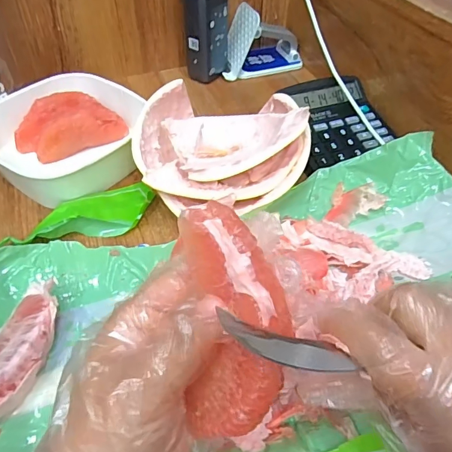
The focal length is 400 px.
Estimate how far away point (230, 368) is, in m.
0.170
